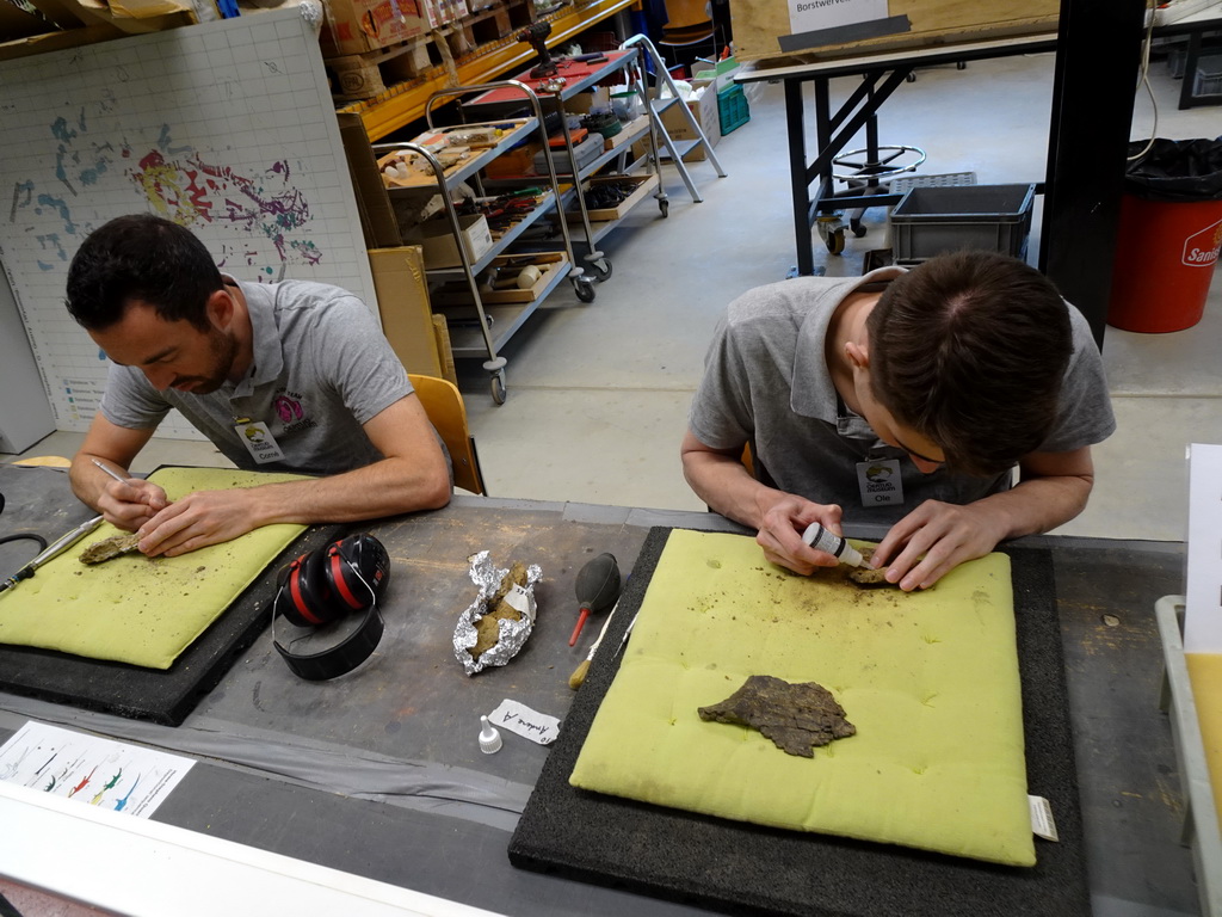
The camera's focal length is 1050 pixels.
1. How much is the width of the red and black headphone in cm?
roughly 14.8 cm
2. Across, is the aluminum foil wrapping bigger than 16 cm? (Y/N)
N
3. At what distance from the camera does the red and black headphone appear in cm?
It's 103.0 cm away.
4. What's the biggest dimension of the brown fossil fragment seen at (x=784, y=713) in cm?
close to 12.7 cm
